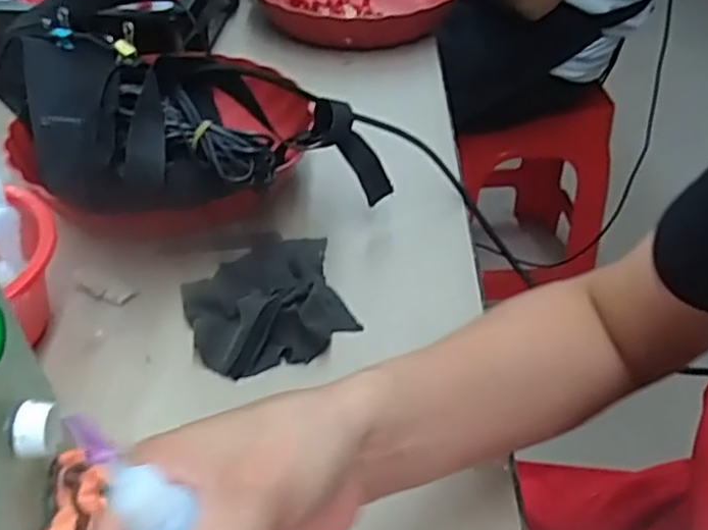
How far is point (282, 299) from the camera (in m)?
0.471
